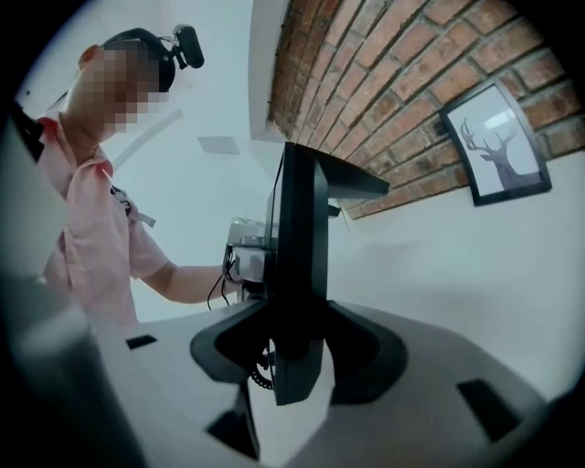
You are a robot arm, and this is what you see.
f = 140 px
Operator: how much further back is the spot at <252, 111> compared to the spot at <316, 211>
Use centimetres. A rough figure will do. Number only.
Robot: 37
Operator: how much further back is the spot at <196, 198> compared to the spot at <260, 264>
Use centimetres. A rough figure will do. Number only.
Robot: 56
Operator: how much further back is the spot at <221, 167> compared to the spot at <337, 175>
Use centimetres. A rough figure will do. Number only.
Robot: 61
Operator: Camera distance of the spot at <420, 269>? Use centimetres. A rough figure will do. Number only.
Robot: 26
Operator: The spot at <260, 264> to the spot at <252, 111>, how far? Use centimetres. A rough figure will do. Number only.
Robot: 68
